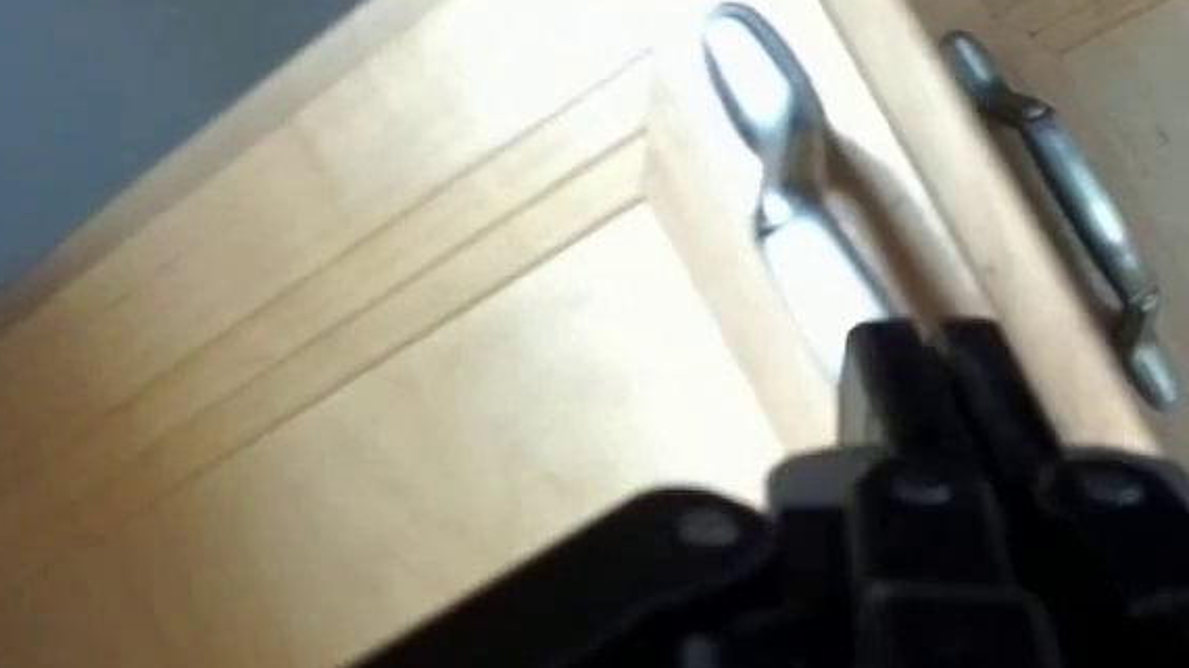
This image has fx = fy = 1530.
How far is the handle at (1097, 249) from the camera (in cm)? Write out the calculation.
True span ≈ 12.7 cm
Endpoints: (980, 42), (1182, 398)
Apparent span = sqrt((1182 - 980)^2 + (398 - 42)^2) = 409 px
Depth = focal length * true span / apparent span = 1530 * 12.7 / 409 = 47.5 cm
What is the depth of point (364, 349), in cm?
29.0
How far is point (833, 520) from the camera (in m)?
0.132
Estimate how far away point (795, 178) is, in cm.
21.7
